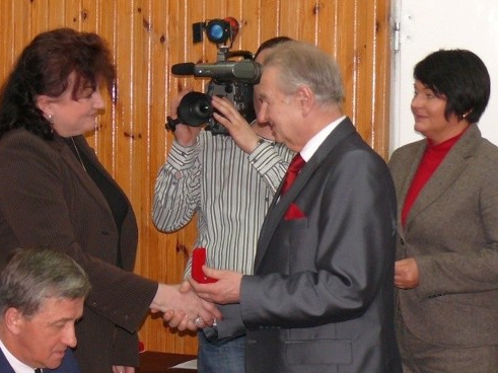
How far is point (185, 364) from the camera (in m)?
3.754
